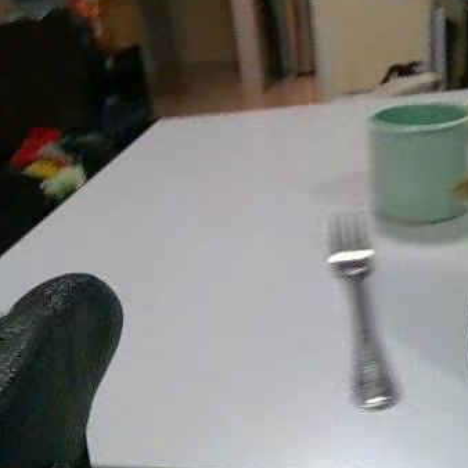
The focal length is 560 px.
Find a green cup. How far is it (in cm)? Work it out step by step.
Pixel: (418, 139)
Edges: (373, 162), (467, 162)
Span in the image = 467 - 373 = 94 px
Actual span ~ 7.0 cm
Distance = focal length * actual span / span in the image = 560 * 7.0 / 94 = 41.7 cm
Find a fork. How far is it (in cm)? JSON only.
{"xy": [351, 254], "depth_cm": 40.0}
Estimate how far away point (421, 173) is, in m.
0.419
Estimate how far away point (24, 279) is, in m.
0.457
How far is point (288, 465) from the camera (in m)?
0.246
